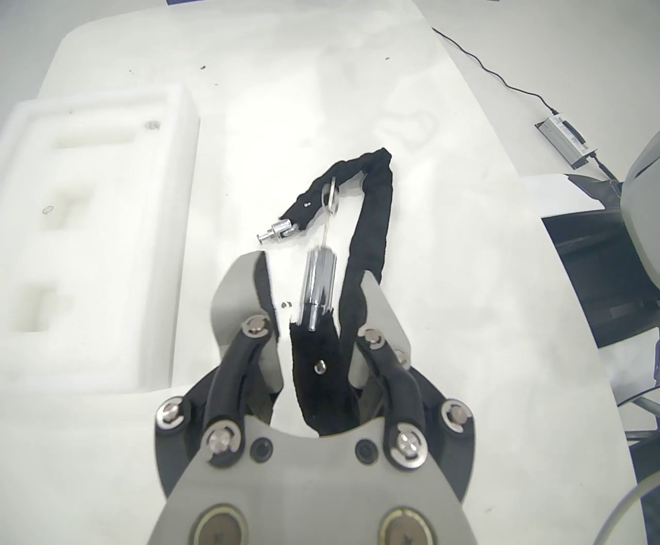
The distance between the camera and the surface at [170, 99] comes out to 9.6 inches.
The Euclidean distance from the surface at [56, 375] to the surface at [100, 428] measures 2.2 inches.
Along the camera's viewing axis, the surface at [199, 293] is 8.7 inches out.
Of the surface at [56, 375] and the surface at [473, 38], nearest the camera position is the surface at [56, 375].
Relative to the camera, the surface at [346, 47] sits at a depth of 13.4 inches.
